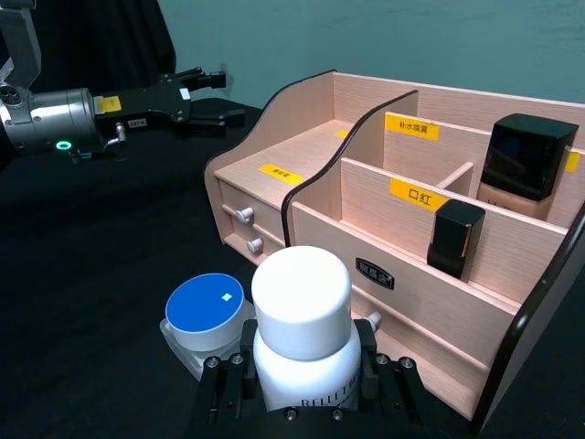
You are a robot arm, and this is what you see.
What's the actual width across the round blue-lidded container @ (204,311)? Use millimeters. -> The round blue-lidded container @ (204,311): about 53 mm.
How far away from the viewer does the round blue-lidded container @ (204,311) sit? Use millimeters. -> Roughly 240 mm.
